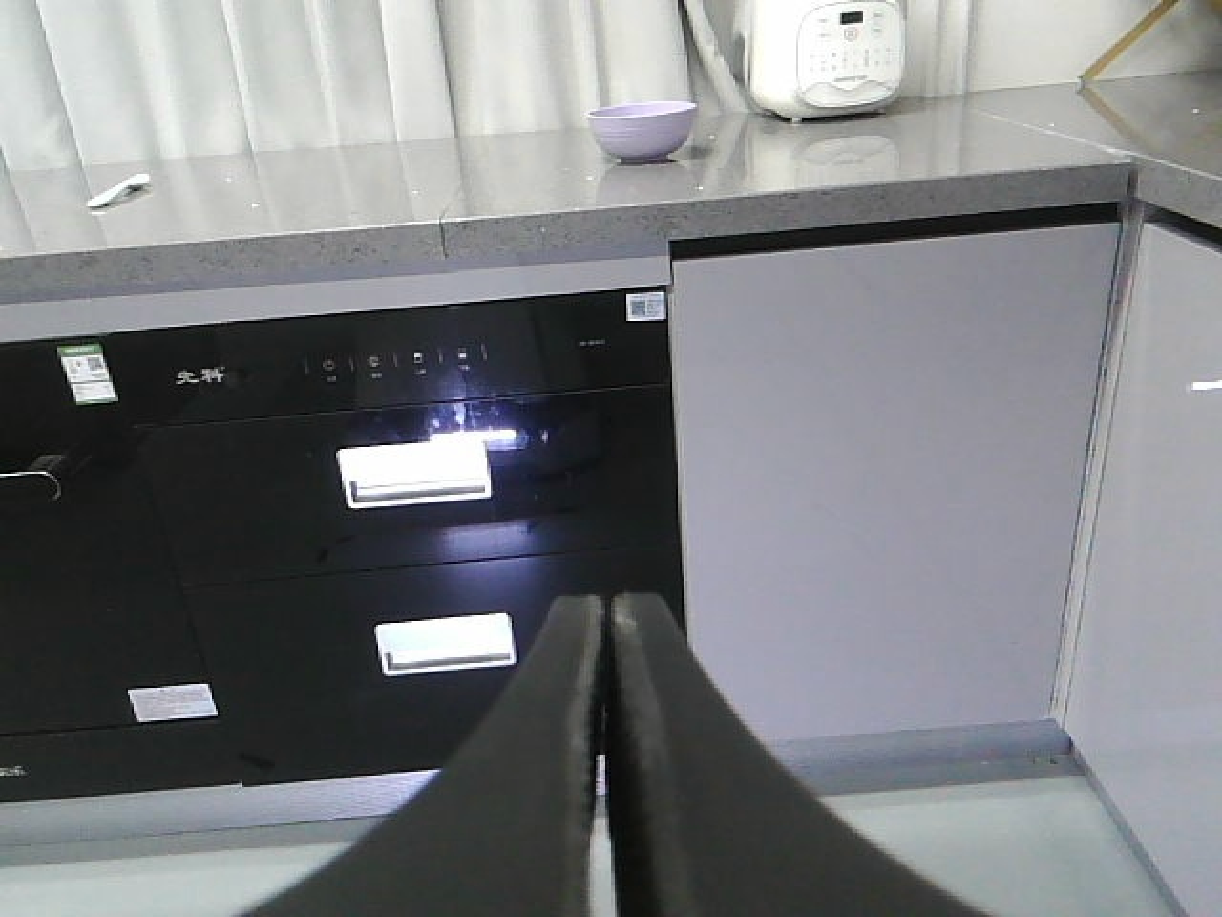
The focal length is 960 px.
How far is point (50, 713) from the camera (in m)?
1.202
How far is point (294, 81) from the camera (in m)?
1.500
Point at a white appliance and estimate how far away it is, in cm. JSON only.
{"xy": [825, 58], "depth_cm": 131.3}
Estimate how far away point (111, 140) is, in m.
1.528
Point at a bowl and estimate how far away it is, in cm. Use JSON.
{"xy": [638, 132], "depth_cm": 115.6}
